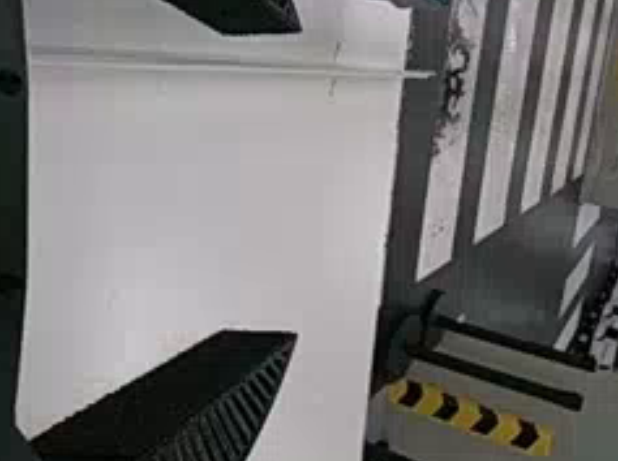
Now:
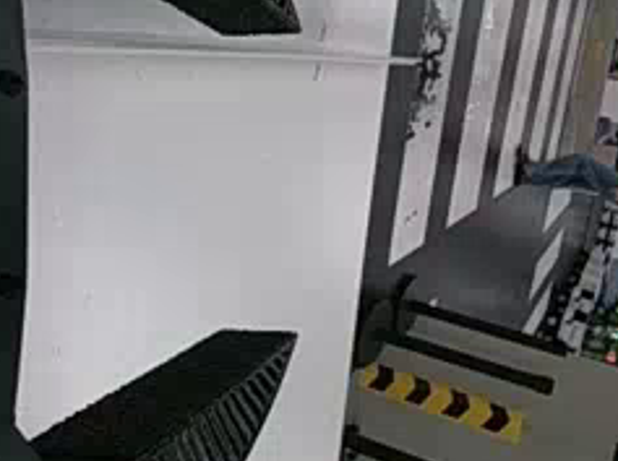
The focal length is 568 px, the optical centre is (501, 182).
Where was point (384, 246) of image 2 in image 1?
[411, 260]
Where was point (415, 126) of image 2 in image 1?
[441, 143]
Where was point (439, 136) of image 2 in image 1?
[464, 152]
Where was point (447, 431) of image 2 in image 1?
[476, 447]
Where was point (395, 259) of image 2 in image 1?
[422, 274]
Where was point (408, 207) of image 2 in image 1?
[434, 222]
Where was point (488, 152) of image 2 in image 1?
[514, 167]
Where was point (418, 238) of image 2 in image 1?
[446, 253]
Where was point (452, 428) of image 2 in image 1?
[481, 444]
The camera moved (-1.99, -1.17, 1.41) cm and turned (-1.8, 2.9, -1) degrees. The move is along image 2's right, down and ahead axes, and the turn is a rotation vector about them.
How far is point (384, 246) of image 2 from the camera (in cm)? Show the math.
Same point in image 1: (411, 260)
Lens distortion: small
Corrected for the turn = (411, 260) rotated by (1.8, -2.9, 1) degrees = (380, 241)
Parallax in y = 241 - 246 = -5 px, too small to triangulate
Depth by eye: about 261.7 cm
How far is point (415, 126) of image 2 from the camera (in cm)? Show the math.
Same point in image 1: (441, 143)
Lens distortion: small
Corrected for the turn = (441, 143) rotated by (1.8, -2.9, 1) degrees = (412, 123)
Parallax in x = 412 - 415 = -3 px, too small to triangulate
Depth by eye: about 263.2 cm
